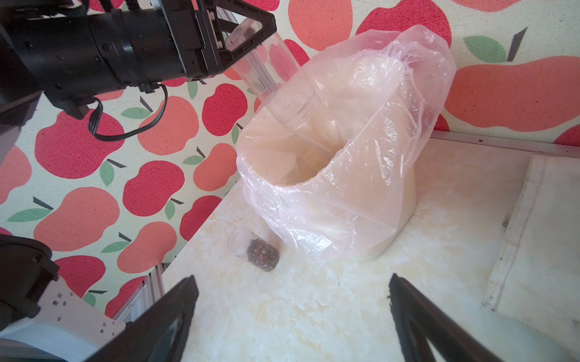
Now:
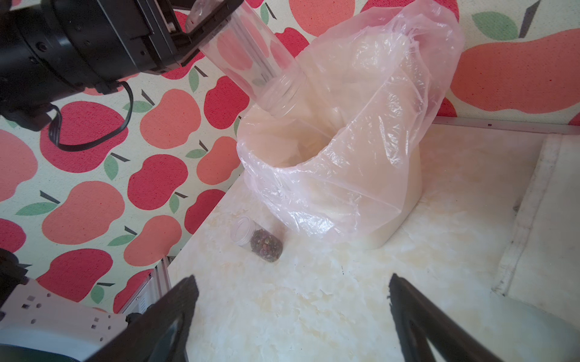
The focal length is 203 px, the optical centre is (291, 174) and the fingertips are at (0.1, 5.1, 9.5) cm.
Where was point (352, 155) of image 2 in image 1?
[350, 176]
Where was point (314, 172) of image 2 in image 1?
[313, 192]
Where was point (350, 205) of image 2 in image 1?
[347, 224]
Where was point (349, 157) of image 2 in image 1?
[347, 179]
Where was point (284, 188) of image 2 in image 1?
[283, 205]
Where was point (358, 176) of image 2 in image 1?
[355, 197]
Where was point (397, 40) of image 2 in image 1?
[393, 65]
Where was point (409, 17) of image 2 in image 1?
[404, 44]
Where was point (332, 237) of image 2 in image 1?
[329, 254]
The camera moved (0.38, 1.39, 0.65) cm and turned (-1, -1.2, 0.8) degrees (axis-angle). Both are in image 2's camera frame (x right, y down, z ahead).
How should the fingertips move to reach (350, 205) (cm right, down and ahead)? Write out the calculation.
In image 1: (347, 224)
Lens distortion: small, but non-square pixels can throw off triangulation
Depth by eye ≈ 18.9 cm
Right of the camera ≈ 5.5 cm
Down from the camera ≈ 2.7 cm
Offset = (right, down, depth) - fingertips = (5.5, 2.7, 18.9) - (0.1, 5.1, 9.5) = (5.4, -2.4, 9.4) cm
Between the fingers? no
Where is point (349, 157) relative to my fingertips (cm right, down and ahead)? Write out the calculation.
In image 1: (347, 179)
Lens distortion: small, but non-square pixels can throw off triangulation
Depth by eye ≈ 18.0 cm
Right of the camera = (x - centre x) × depth / focal length = (349 - 291) × 18.0 / 203 = 5.1 cm
Down from the camera = (y - centre y) × depth / focal length = (157 - 174) × 18.0 / 203 = -1.5 cm
Offset = (right, down, depth) - fingertips = (5.1, -1.5, 18.0) - (0.1, 5.1, 9.5) = (5.0, -6.6, 8.5) cm
Between the fingers? no
